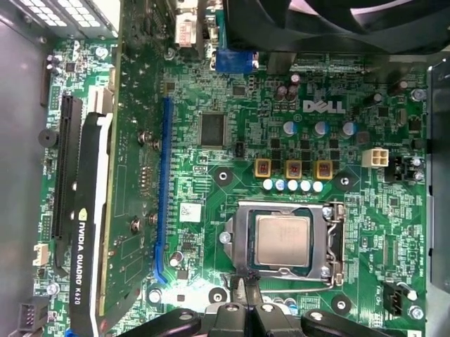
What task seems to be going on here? The gripper seems to be working on the computer's processor, perhaps to remove or install it.
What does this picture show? It shows the inside of a Dell computer, with a green motherboard, a processor in its socket, an NVIDIA Quadro K620 graphics card and a black gripper at the bottom edge.
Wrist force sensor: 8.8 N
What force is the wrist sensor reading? The wrist force sensor reads 8.8 N.
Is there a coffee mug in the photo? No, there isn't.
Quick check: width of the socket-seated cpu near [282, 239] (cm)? It's about 3.2 cm across.
